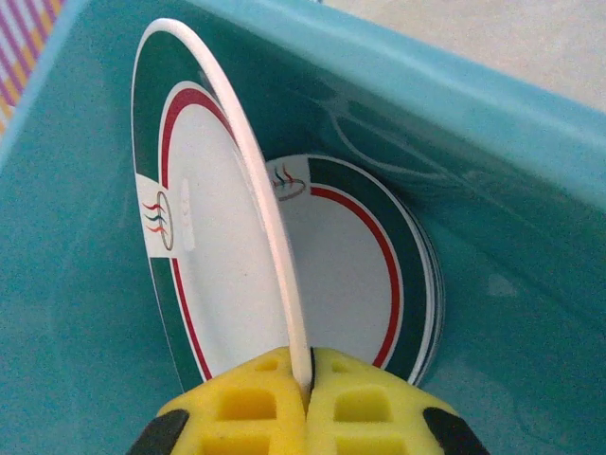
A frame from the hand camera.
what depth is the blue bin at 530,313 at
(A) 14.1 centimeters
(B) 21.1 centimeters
B
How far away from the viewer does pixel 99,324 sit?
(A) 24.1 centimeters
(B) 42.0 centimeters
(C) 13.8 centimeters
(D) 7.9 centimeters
A
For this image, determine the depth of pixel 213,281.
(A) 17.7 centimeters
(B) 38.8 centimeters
A
